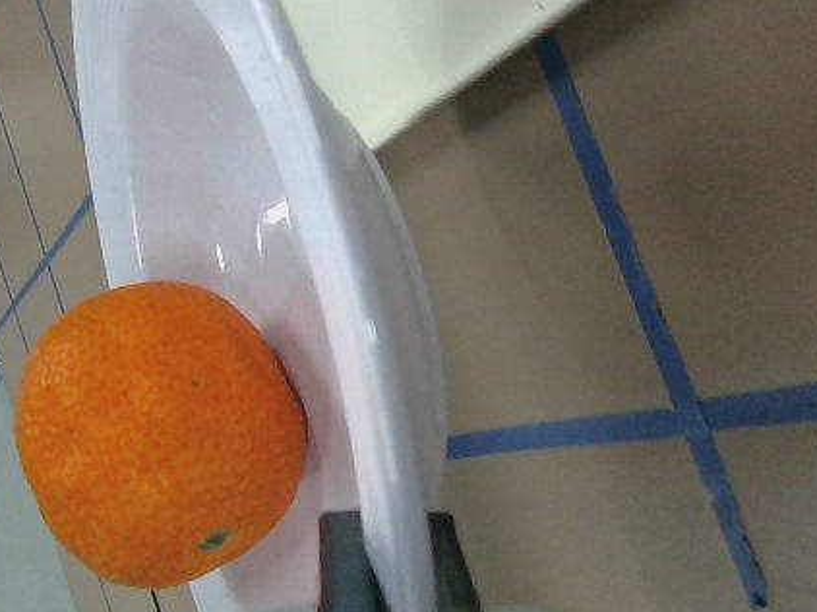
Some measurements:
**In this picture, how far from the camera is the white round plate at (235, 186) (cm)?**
roughly 22.3 cm

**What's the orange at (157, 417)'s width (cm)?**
roughly 5.7 cm

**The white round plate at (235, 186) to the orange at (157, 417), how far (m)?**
roughly 0.071 m

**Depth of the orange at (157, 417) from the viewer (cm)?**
roughly 17.0 cm

